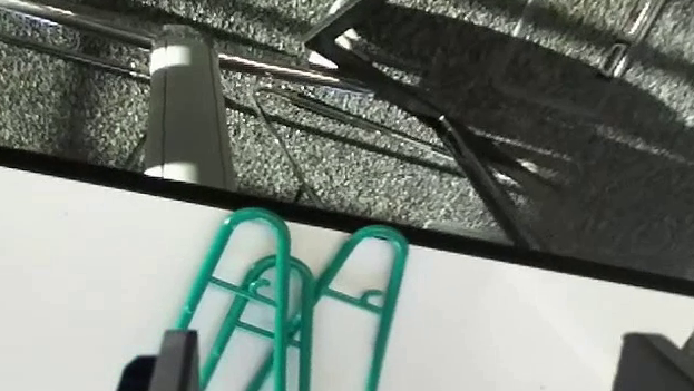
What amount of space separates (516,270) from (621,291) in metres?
0.09

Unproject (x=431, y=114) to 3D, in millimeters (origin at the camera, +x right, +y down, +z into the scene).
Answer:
(120, -117, 1160)

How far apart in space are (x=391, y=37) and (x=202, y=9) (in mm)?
310

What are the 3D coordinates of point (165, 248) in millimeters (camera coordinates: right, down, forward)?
(-118, 34, 482)

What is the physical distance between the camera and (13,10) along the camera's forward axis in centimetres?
98.0

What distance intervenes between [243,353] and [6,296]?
0.553 feet

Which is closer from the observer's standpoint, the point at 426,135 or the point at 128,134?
the point at 128,134

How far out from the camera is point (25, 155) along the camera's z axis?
0.45 m

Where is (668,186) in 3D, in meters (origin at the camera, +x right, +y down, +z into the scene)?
(0.601, -0.012, 1.539)

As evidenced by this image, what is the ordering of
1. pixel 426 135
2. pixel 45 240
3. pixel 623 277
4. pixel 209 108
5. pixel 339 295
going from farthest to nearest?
1. pixel 426 135
2. pixel 209 108
3. pixel 623 277
4. pixel 339 295
5. pixel 45 240

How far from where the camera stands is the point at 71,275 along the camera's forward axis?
0.48 meters

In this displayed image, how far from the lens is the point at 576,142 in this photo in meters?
1.45

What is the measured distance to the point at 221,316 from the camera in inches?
20.22

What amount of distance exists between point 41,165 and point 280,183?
2.984ft

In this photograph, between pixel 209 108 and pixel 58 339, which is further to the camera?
pixel 209 108

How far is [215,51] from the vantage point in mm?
1045

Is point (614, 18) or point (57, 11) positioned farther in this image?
point (614, 18)

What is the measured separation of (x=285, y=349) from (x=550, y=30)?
0.97 meters

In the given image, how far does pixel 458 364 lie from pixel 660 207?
3.646ft

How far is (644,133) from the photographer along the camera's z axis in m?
1.47

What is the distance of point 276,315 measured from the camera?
1.643 feet

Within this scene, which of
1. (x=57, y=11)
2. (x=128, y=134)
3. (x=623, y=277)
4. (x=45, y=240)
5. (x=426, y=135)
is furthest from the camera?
(x=426, y=135)

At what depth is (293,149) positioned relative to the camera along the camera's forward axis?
4.356 ft
